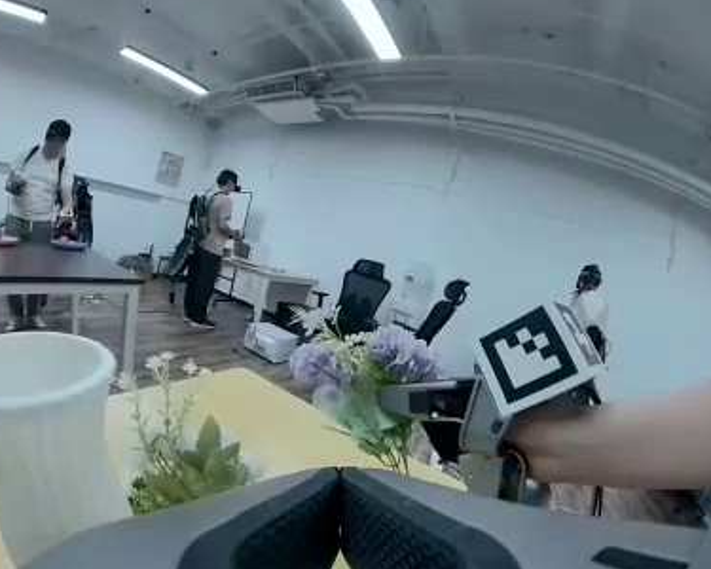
Comparing pixel 300,217 with pixel 586,389, the nearer to the camera is pixel 586,389.
From where the picture was taken, pixel 520,126 is about 2.7 metres away.
In camera coordinates, pixel 95,317 has a depth of 2.3 metres.
From the viewpoint of this photo, pixel 383,287 is 3.1 metres away.
Of pixel 583,368 and pixel 437,99, the lower depth value goes to pixel 583,368.
